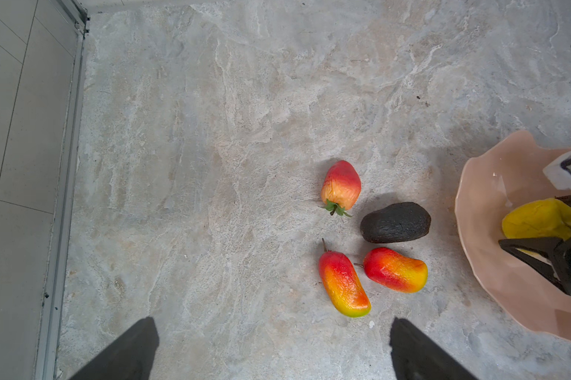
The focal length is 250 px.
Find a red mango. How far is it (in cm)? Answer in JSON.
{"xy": [391, 269], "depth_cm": 32.2}
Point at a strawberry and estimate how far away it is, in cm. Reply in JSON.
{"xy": [342, 183], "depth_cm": 34.8}
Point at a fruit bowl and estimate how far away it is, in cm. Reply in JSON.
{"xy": [502, 181], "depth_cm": 37.8}
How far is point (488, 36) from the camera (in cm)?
47.1
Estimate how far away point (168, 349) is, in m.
0.324
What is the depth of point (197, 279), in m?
0.347
